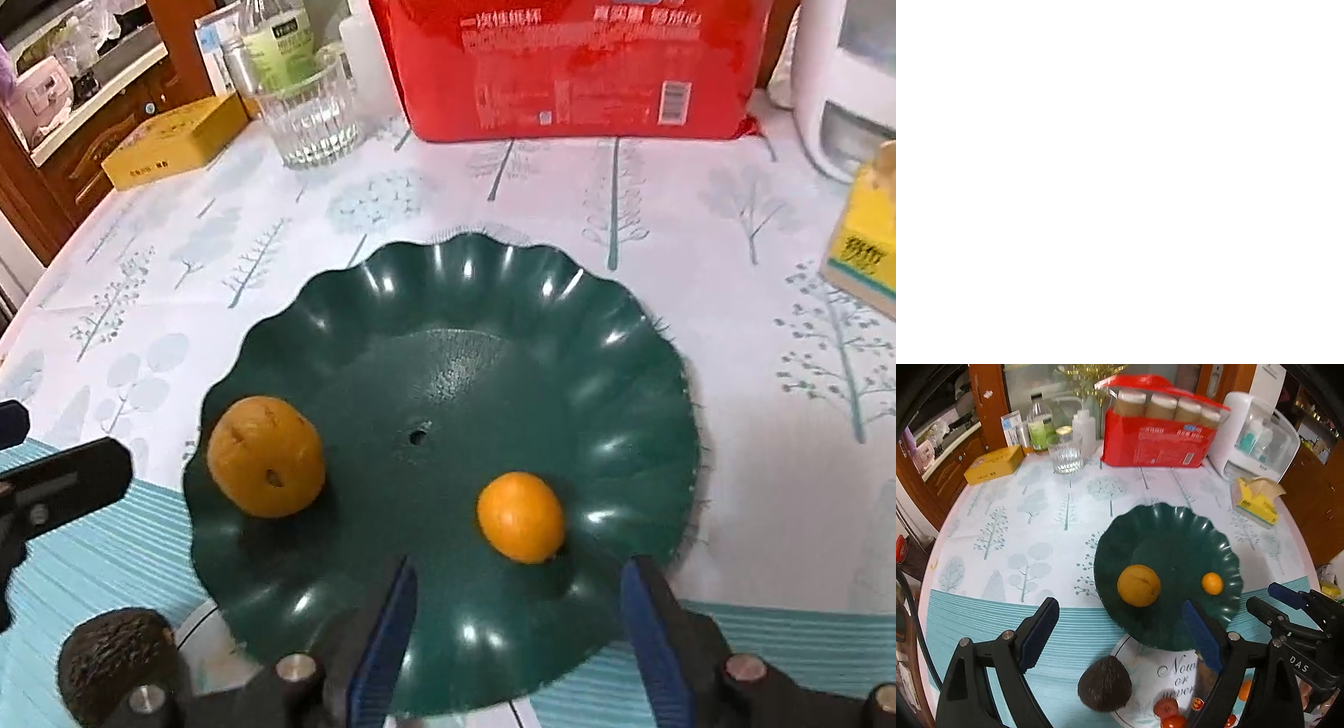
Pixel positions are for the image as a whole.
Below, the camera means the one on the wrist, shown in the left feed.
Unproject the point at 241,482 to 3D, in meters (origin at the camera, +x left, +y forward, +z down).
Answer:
(0.087, 0.202, 0.047)

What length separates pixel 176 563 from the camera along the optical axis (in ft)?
0.782

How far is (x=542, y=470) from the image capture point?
0.221m

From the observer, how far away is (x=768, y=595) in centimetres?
17.1

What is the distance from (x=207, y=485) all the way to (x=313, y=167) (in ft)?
1.026

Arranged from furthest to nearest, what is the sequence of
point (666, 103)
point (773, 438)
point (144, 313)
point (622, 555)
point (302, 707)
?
point (144, 313) > point (666, 103) > point (773, 438) > point (622, 555) > point (302, 707)

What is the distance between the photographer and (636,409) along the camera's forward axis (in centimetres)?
22.0

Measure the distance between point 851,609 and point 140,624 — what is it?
315mm

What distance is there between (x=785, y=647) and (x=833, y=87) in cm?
35.8

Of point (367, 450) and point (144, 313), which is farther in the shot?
point (144, 313)

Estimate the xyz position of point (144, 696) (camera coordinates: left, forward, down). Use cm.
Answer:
(5.1, 6.1, 5.0)

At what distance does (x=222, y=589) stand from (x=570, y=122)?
0.388 m

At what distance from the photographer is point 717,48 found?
289 millimetres

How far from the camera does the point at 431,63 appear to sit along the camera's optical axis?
1.125 feet

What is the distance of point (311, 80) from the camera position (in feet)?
1.276

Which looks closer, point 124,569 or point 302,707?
point 302,707

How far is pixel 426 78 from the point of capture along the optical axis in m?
0.357
